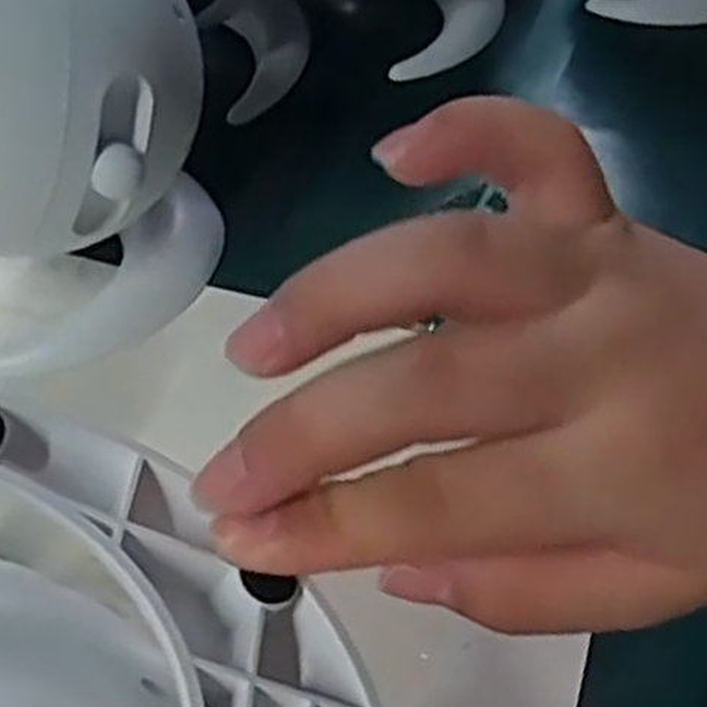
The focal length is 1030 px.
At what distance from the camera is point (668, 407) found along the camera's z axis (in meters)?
0.175

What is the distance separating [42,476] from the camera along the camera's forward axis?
184 mm

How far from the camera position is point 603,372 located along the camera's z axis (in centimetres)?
17.4

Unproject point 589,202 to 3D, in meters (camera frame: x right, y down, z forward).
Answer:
(0.045, -0.029, 0.194)

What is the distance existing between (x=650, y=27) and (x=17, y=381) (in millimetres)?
331

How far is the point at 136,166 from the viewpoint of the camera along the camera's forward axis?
0.317m

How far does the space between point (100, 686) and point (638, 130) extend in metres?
0.364

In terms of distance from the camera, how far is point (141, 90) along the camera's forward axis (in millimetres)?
315

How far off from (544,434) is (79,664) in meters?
0.087

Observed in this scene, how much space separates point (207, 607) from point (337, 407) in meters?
0.047

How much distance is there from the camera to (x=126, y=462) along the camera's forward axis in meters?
0.188

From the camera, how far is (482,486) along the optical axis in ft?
0.569

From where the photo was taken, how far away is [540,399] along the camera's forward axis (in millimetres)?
170

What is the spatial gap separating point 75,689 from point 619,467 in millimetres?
98

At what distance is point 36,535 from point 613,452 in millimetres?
209

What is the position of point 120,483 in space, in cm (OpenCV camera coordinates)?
(-4.0, 2.3, 18.7)

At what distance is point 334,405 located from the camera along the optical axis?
17.2 cm

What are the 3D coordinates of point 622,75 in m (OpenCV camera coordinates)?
(0.127, -0.130, 0.478)
